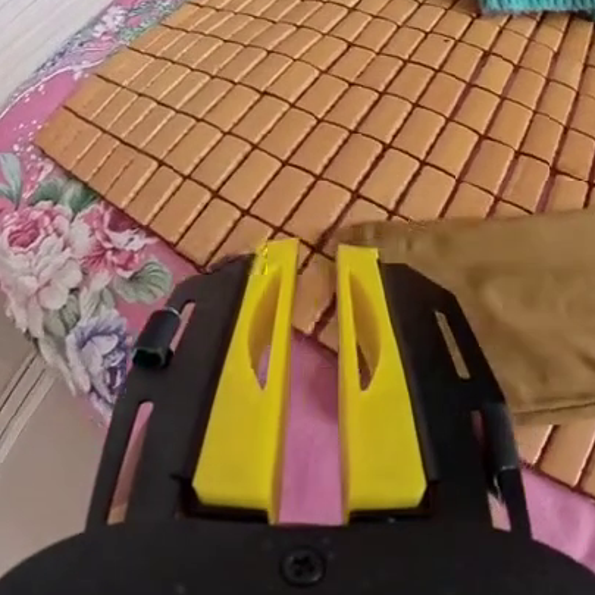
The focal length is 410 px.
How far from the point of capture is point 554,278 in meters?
0.213

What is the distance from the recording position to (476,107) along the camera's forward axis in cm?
26.4

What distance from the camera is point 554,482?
181mm

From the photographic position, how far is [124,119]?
1.037 ft

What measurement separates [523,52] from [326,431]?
33.2 centimetres

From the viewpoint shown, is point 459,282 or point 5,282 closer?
point 459,282

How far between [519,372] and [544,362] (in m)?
0.017

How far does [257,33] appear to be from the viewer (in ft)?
1.066

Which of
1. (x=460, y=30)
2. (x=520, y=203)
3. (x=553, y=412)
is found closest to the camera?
(x=553, y=412)

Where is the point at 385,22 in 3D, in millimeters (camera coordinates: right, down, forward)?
(77, -241, 308)

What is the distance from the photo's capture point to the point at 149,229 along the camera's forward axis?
0.897 feet

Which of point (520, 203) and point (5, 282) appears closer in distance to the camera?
point (520, 203)

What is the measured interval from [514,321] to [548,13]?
309mm

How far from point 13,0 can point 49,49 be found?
0.076 metres

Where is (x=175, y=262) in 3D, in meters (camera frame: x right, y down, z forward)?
(-0.079, -0.022, 0.262)

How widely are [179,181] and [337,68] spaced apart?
153mm

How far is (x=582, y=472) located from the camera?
17.8 centimetres

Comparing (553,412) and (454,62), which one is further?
(454,62)

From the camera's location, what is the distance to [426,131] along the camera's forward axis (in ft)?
0.860

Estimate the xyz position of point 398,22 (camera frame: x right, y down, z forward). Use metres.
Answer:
(0.089, -0.241, 0.306)

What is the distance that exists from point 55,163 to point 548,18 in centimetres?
47.5

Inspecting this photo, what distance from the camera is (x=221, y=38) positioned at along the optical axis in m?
0.332

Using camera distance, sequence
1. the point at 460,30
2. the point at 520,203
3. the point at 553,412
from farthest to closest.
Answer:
the point at 460,30 → the point at 520,203 → the point at 553,412
